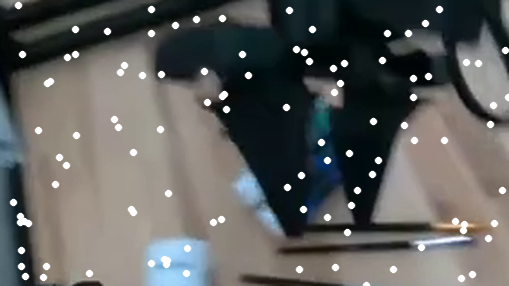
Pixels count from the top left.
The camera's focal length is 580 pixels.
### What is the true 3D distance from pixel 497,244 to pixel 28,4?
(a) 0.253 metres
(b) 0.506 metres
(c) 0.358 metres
b

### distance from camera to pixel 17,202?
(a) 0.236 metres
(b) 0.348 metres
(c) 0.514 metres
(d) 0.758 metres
c

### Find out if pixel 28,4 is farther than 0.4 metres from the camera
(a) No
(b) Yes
b

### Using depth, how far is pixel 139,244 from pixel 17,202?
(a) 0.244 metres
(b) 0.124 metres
b

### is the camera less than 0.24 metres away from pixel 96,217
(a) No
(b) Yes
a

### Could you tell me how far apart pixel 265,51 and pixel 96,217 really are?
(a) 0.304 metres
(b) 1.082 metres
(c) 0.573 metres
a

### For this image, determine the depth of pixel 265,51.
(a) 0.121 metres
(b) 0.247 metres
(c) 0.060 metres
b

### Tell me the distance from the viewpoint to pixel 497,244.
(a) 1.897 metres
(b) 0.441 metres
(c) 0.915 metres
b

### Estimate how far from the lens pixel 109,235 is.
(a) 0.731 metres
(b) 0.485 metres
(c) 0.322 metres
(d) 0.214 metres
b

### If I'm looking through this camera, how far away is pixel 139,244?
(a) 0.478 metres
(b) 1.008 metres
a

